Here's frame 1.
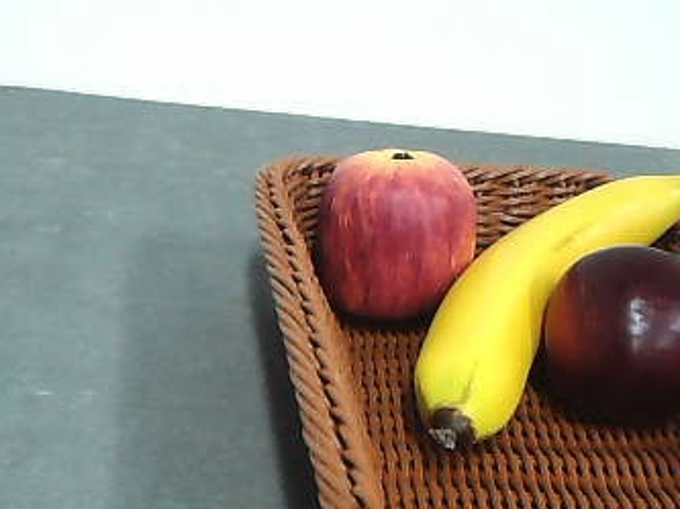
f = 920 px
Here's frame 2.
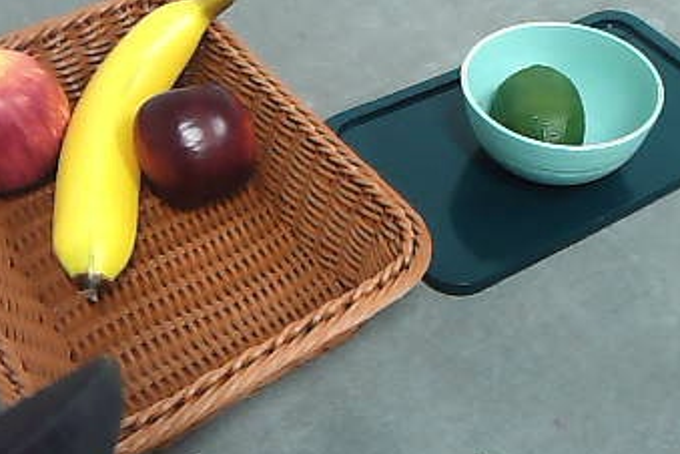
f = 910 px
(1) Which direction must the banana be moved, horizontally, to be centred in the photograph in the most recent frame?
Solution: right
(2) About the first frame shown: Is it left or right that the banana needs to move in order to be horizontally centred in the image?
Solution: left
